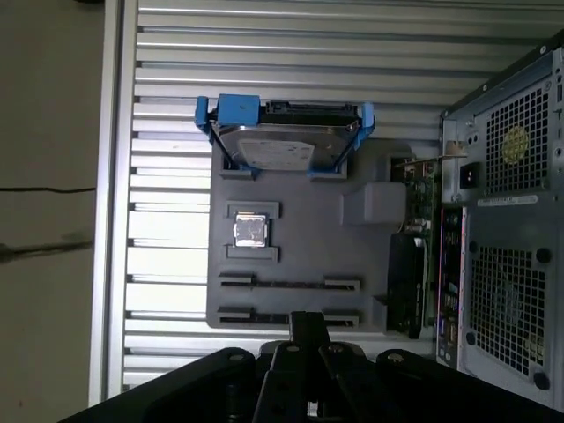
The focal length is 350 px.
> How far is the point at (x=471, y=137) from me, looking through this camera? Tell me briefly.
Close to 0.345 metres.
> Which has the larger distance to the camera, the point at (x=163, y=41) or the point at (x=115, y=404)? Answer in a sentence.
I'd go with the point at (x=163, y=41).
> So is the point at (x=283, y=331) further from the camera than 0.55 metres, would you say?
no
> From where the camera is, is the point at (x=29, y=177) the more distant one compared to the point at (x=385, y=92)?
yes
